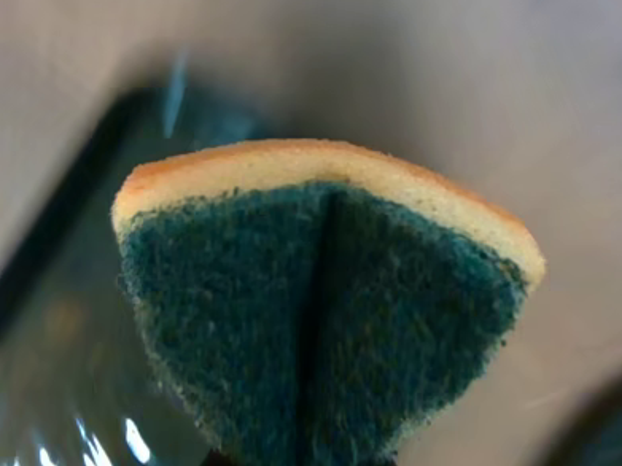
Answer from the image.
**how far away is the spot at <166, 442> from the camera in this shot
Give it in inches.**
approximately 10.1 inches

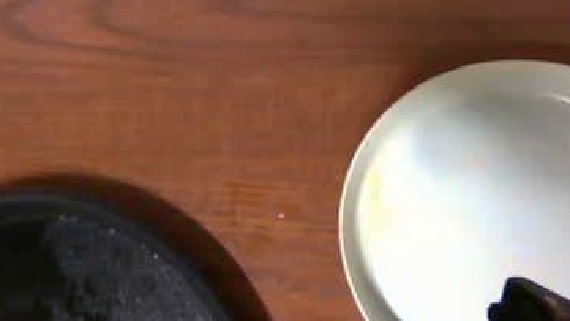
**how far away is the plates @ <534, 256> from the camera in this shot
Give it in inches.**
approximately 11.4 inches

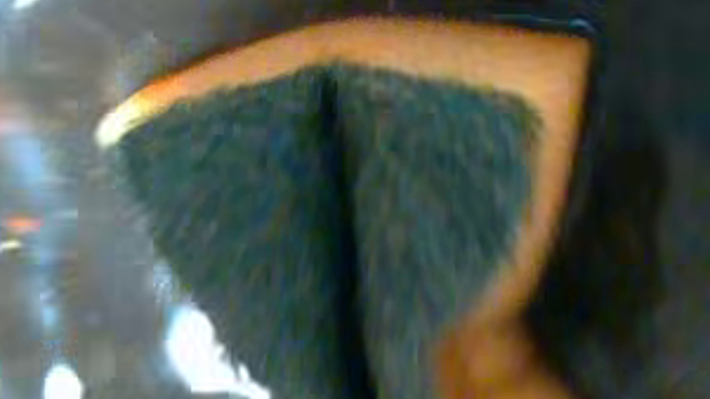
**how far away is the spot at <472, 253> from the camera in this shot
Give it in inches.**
approximately 3.3 inches

